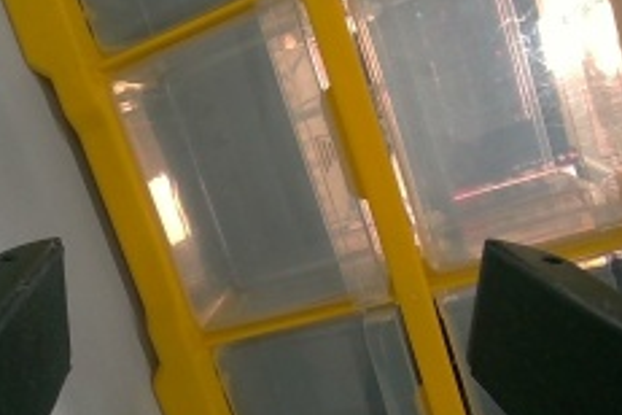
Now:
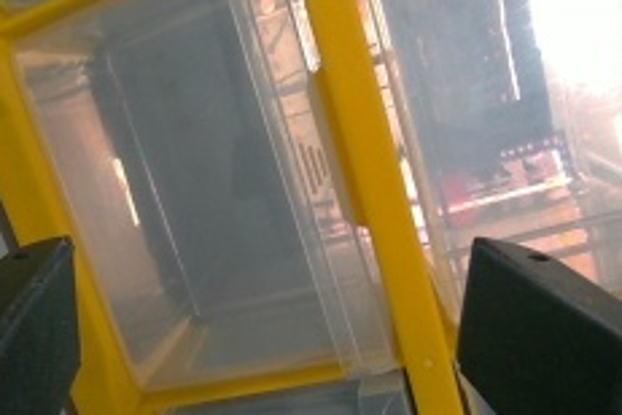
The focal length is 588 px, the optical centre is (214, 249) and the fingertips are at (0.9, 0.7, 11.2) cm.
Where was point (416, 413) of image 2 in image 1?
[407, 337]
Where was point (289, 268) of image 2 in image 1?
[312, 244]
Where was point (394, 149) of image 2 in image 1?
[386, 147]
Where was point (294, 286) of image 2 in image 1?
[316, 259]
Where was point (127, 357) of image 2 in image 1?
[192, 306]
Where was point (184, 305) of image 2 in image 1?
[227, 278]
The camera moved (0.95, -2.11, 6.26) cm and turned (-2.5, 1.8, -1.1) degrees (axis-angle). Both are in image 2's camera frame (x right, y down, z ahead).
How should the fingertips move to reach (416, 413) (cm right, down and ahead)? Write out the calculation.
Same point in image 1: (407, 337)
Lens distortion: small
Corrected for the turn = (407, 337) rotated by (2.5, -1.8, 1.1) degrees = (384, 314)
Disparity in y = 314 − 413 = -99 px
Pixels from centre = 314 − 249 = 65 px
Depth = (focal length × move down − pixels from centre × move ahead) ÷ disparity = (588 × (-2.11) − 65 × 6.26) ÷ (-99) = (-1240.68 − 406.9) ÷ (-99) = -1647.58 ÷ (-99) = 16.6 cm
Right of the camera = (x − centre x) × depth ÷ focal length = (416 − 214) × 16.6 ÷ 588 = 5.7 cm
Down from the camera = (y − centre y) × depth ÷ focal length = (413 − 249) × 16.6 ÷ 588 = 4.6 cm
Offset = (right, down, depth) − fingertips = (5.7, 4.6, 16.6) − (0.9, 0.7, 11.2) = (4.8, 3.9, 5.4) cm
Between the fingers? no
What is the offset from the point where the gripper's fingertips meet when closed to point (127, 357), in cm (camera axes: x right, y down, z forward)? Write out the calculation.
Same point in image 1: (192, 306)
Lens distortion: small
Corrected for the turn = (192, 306) rotated by (2.5, -1.8, 1.1) degrees = (173, 280)
Disparity in y = 280 − 357 = -77 px
Pixels from centre = 280 − 249 = 31 px
Depth = (focal length × move down − pixels from centre × move ahead) ÷ disparity = (588 × (-2.11) − 31 × 6.26) ÷ (-77) = (-1240.68 − 194.06) ÷ (-77) = -1434.74 ÷ (-77) = 18.6 cm
Right of the camera = (x − centre x) × depth ÷ focal length = (127 − 214) × 18.6 ÷ 588 = -2.8 cm
Down from the camera = (y − centre y) × depth ÷ focal length = (357 − 249) × 18.6 ÷ 588 = 3.4 cm
Offset = (right, down, depth) − fingertips = (-2.8, 3.4, 18.6) − (0.9, 0.7, 11.2) = (-3.7, 2.7, 7.4) cm
Between the fingers? no
